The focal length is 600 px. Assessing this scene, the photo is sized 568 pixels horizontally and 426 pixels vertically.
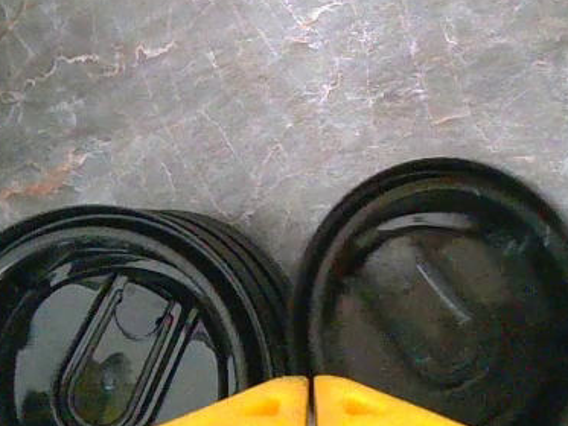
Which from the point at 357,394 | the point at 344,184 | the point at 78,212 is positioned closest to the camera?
the point at 357,394

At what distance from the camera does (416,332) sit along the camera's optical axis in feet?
0.606

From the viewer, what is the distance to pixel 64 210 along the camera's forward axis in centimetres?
15.3

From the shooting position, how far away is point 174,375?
0.524 ft

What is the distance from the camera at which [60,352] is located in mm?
166

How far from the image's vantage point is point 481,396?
179 millimetres

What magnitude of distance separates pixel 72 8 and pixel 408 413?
20.5cm

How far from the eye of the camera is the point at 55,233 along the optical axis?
15.2 cm

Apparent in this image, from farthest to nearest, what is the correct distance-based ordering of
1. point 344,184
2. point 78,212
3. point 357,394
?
1. point 344,184
2. point 78,212
3. point 357,394

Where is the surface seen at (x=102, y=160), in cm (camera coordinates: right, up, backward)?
(-6.7, 2.0, -22.2)

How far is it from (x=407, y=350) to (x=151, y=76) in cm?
13.0

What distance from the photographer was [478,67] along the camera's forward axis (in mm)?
184

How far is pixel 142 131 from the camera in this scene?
8.56 inches

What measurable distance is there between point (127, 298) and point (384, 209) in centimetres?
8.0

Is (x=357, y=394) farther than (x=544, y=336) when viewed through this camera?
No

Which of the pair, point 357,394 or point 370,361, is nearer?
point 357,394

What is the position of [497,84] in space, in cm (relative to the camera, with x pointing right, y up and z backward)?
(6.7, 4.0, -18.2)

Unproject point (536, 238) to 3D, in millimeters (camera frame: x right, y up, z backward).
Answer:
(75, -7, -174)

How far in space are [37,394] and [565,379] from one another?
150mm

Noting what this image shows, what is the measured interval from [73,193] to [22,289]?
72mm

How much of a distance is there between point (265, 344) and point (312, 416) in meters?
0.066

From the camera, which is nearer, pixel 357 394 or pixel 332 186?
pixel 357 394

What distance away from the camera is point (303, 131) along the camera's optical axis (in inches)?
7.88
